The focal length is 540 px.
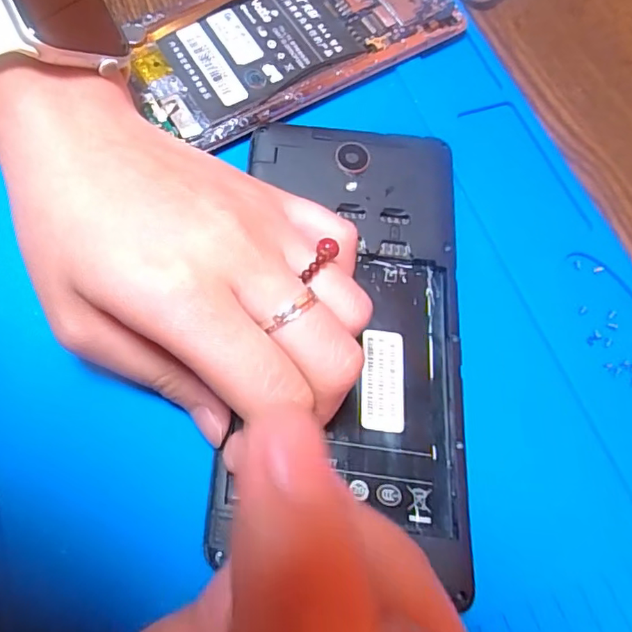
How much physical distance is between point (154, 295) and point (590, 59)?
22.1 cm

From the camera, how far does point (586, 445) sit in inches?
7.80

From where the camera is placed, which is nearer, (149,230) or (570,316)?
(149,230)

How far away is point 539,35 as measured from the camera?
0.24 m

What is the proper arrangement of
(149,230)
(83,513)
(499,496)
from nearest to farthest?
1. (149,230)
2. (83,513)
3. (499,496)

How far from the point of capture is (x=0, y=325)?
6.55 inches

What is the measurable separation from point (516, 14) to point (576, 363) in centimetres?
15.4

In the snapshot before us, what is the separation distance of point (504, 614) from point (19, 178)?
18.8 cm

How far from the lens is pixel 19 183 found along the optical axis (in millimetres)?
143

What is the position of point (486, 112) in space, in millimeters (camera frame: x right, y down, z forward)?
(65, -83, 224)

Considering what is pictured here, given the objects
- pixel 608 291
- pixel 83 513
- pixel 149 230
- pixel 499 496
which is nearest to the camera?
pixel 149 230

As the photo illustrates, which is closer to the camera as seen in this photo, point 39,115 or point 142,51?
point 39,115

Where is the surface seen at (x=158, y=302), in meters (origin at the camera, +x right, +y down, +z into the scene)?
(-0.039, -0.004, 0.125)

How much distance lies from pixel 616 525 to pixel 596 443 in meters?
0.02

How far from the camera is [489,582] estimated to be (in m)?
0.18

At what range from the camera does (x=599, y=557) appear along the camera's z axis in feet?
0.62

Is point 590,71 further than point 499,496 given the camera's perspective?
Yes

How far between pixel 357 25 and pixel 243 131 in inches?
2.77

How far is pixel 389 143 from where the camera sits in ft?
0.66

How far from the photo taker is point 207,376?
0.427 feet

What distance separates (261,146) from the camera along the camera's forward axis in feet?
0.62

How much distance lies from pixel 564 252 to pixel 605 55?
0.10 m

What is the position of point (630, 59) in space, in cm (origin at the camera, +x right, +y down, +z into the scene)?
(12.8, -11.1, 24.7)
